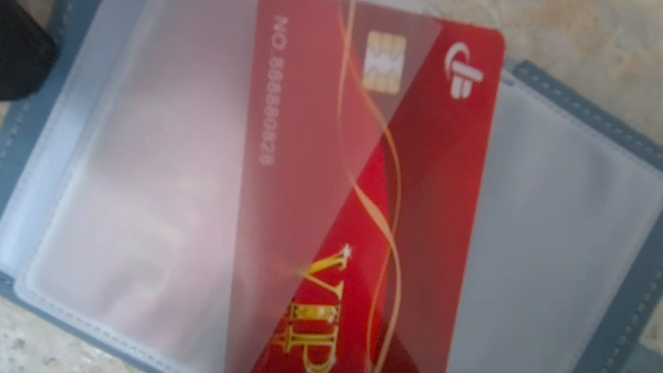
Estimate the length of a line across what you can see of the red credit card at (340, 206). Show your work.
True size ≈ 5.3 cm
Edges: (241, 197), (473, 220)
Size in the image = √((473 − 241)² + (220 − 197)²) = 233 px
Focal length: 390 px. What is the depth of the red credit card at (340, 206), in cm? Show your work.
Distance from the camera = focal length × true size ÷ size in the image = 390 × 5.3 ÷ 233 = 8.9 cm
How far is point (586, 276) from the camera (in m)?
0.103
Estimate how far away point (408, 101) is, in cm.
8.3
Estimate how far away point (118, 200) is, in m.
0.086
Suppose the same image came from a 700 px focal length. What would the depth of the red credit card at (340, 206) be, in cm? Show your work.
Distance from the camera = focal length × true size ÷ size in the image = 700 × 5.3 ÷ 233 = 15.9 cm
